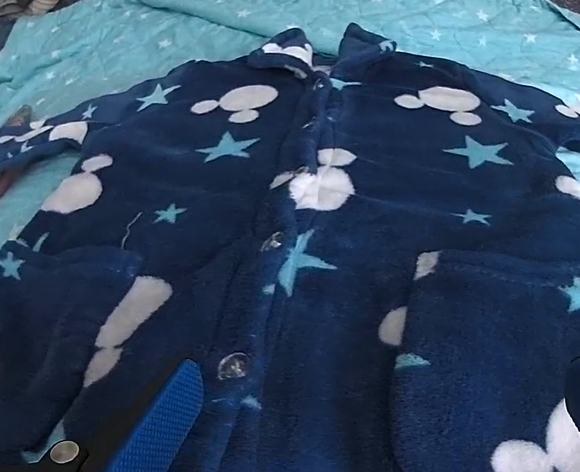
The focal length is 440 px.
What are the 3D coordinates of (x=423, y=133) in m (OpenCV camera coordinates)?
(0.114, -0.090, 0.363)

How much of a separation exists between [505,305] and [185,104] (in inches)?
14.58

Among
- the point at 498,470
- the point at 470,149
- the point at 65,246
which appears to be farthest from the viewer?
the point at 470,149

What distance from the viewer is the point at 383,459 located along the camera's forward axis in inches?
6.25

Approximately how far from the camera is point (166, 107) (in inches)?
17.36

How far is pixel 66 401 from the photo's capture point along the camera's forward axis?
0.186m

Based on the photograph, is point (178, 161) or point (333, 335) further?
point (178, 161)

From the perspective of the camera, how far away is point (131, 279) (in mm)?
254

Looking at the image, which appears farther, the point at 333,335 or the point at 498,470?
the point at 333,335

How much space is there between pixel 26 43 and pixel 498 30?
112.7 cm

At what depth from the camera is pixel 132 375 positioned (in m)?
0.197

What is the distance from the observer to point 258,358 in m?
0.204

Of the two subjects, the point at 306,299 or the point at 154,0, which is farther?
the point at 154,0

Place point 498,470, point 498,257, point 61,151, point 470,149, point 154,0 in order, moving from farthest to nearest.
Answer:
point 154,0, point 61,151, point 470,149, point 498,257, point 498,470

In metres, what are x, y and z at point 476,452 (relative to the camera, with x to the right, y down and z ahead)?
(0.071, 0.089, 0.152)

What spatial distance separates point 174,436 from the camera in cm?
9.5

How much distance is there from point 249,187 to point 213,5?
0.697 m

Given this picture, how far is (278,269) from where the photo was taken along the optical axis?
0.793 ft

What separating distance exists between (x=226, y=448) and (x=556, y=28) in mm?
941

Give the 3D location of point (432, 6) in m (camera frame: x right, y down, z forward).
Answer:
(0.261, -0.455, 0.751)

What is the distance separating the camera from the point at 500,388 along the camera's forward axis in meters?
0.173

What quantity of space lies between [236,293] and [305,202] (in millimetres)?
86

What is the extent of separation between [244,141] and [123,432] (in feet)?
1.027
